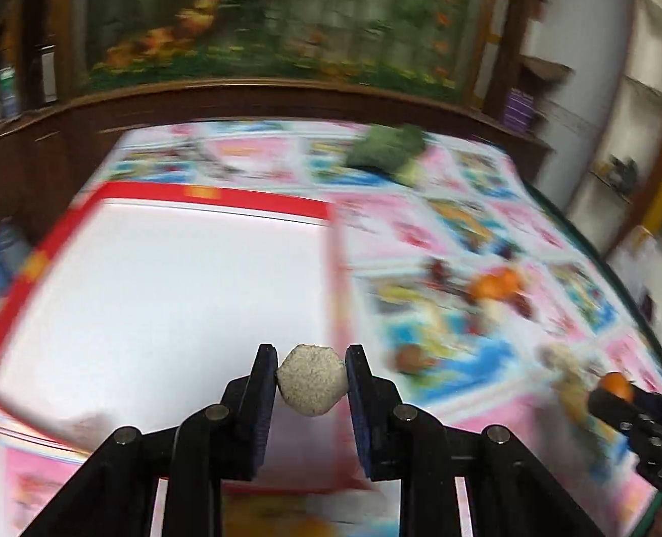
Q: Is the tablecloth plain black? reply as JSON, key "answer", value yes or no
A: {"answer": "no"}
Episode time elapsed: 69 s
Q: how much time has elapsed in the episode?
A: 69 s have elapsed in the episode.
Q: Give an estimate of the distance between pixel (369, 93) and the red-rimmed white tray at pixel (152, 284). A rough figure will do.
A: about 115 centimeters
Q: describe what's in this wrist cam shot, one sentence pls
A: A black two-jaw gripper holds a small pale round object over a table with a colorful patterned cloth, with a red-bordered white board on the left and various blurry small items on the right.
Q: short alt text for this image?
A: Gripper holding pale round object over table
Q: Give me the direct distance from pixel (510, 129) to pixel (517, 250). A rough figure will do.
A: about 123 centimeters
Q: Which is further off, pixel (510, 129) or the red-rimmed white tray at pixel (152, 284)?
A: pixel (510, 129)
